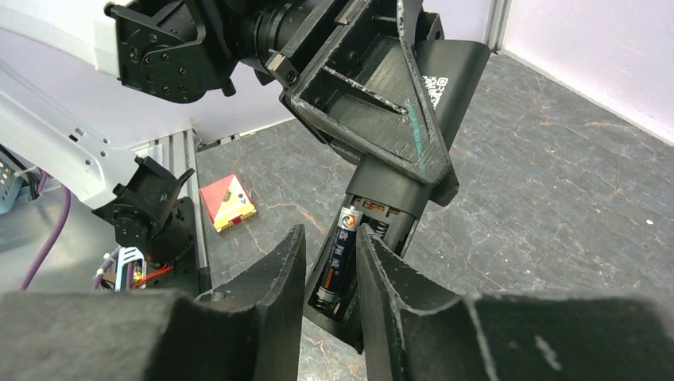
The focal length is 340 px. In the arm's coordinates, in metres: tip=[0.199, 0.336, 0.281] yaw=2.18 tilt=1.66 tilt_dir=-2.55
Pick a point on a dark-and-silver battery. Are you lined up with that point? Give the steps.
Dark-and-silver battery: at (342, 249)
Where the gripper would land if lowered vertically: (332, 235)
Offset right in the picture ≈ 0.005 m
Offset up in the picture ≈ -0.006 m
Picture right, in the arm's axes = (cos(yaw), sin(yaw)) = (cos(2.18), sin(2.18)) = (-0.572, 0.820)
Picture up, in the arm's axes = (-sin(yaw), cos(yaw)) = (-0.820, -0.572)
Move = offset right · picture right + offset up · picture up = 0.005 · (-0.572, 0.820) + (-0.006) · (-0.820, -0.572) = (0.002, 0.008) m
Target = tip + move = (0.199, 0.336) + (0.002, 0.008) = (0.201, 0.344) m
Distance to move = √(0.002² + 0.008²) = 0.008 m
Lined up (within 0.02 m)? 0.008 < 0.02, so yes
